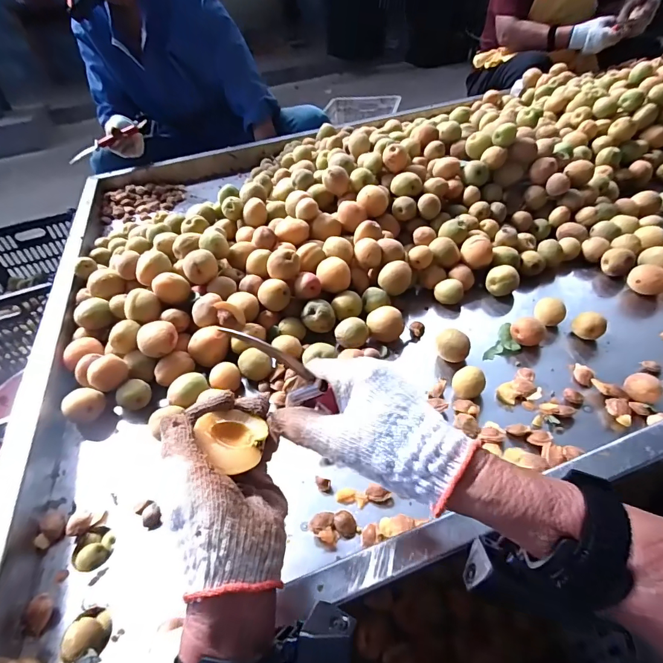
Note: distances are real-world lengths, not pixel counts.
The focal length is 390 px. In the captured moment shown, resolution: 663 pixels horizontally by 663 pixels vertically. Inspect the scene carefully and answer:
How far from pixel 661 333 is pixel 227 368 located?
1.713 ft

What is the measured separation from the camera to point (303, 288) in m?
0.512

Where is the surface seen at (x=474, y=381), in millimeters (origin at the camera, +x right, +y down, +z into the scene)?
(155, 55, 423)

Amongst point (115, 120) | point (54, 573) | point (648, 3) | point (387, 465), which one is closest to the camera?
point (387, 465)

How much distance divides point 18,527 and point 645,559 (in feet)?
1.509

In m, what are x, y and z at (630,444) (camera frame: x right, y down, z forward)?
(0.248, 0.093, 0.324)

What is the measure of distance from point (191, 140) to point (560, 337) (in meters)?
1.271

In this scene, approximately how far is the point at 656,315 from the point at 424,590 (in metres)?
0.515

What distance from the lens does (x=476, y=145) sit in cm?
65.4

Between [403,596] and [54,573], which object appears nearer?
[54,573]

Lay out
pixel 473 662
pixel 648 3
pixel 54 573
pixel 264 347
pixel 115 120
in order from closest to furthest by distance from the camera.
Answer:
pixel 264 347 → pixel 54 573 → pixel 473 662 → pixel 115 120 → pixel 648 3

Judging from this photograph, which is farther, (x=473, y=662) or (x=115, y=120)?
(x=115, y=120)

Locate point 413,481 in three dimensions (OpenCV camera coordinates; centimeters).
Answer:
(4.6, 8.5, 22.1)

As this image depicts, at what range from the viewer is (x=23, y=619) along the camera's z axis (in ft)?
1.032

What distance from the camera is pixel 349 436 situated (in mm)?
232

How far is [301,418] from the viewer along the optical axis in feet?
0.806

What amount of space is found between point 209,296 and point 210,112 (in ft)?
3.217

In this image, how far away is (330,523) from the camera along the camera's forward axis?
1.133 feet

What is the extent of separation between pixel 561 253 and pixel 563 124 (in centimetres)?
40.9

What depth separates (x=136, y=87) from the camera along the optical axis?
1.065 meters

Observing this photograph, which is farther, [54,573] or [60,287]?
[60,287]

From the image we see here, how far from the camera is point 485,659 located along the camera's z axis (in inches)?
20.78

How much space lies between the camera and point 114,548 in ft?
1.182
